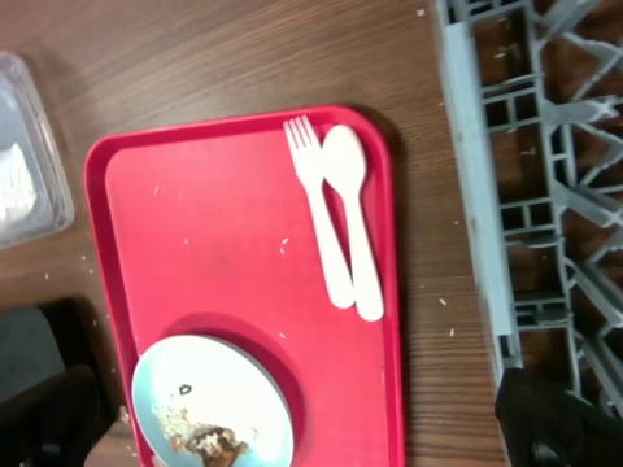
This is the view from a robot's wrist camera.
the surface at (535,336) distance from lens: 12.3 in
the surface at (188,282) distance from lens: 16.0 in
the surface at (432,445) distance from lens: 14.4 in
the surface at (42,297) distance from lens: 19.2 in
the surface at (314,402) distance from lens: 15.4 in
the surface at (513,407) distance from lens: 3.6 in
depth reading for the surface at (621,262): 11.3 in
